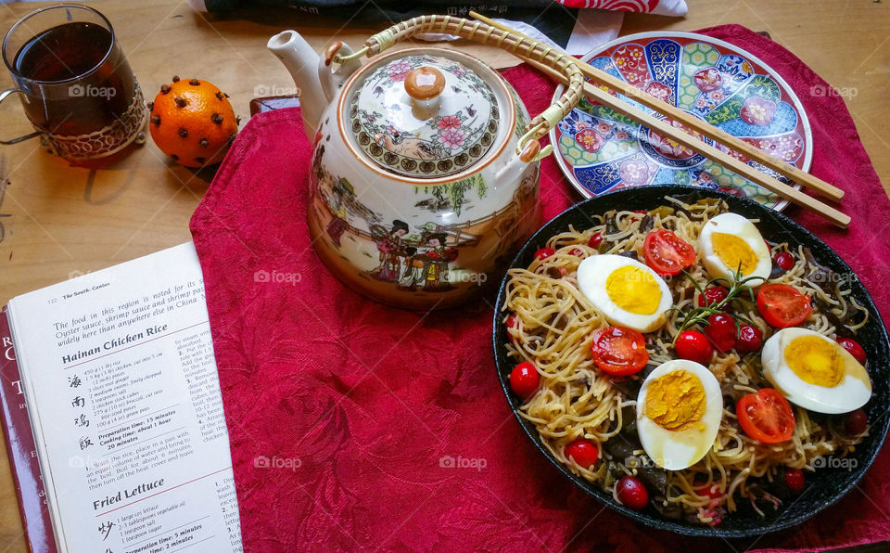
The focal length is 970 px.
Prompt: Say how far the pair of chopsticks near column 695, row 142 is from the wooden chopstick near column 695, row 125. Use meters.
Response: 0.010

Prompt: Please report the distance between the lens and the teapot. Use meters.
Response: 0.463

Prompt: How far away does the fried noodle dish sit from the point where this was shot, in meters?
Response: 0.473

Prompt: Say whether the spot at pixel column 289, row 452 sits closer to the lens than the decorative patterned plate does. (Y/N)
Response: Y.

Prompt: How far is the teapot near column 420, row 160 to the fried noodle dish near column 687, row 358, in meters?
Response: 0.161

